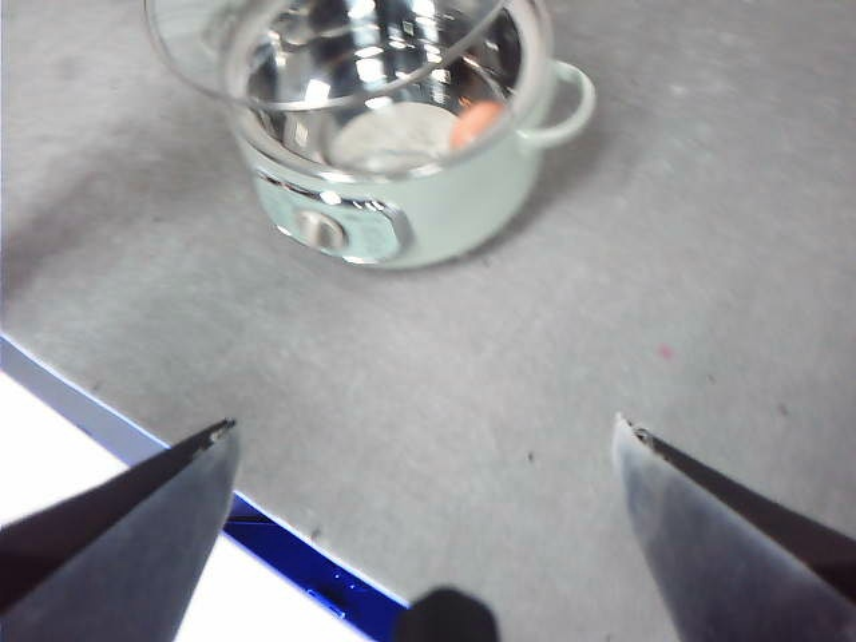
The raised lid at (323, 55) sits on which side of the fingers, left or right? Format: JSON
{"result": "left"}
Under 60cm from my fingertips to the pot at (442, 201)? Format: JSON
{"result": true}
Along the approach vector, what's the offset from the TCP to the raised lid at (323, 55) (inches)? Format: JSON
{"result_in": 16.7}
